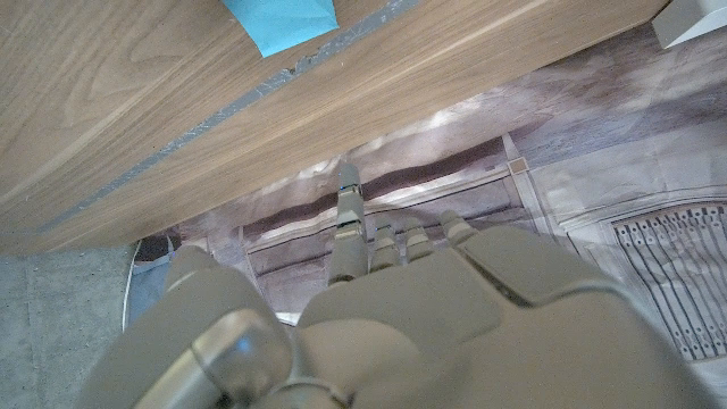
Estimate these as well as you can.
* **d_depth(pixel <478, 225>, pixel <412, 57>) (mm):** 146
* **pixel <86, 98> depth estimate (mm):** 236
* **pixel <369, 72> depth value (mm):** 309
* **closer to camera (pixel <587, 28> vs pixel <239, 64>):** pixel <239, 64>
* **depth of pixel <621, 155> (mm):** 383
